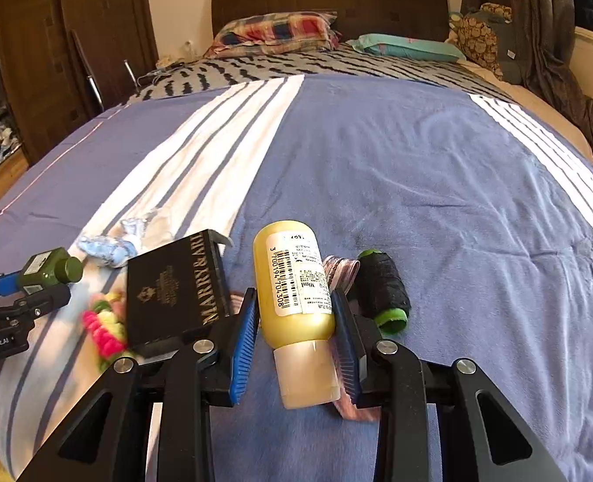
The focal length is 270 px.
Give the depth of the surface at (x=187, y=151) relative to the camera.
~34.3 centimeters.
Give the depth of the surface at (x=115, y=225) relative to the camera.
~24.1 centimeters.
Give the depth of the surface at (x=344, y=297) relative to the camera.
~10.6 centimeters.
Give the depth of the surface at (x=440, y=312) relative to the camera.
~14.5 centimeters.
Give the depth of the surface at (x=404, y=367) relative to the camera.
~6.5 centimeters.
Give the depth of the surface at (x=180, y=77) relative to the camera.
~91.4 centimeters.
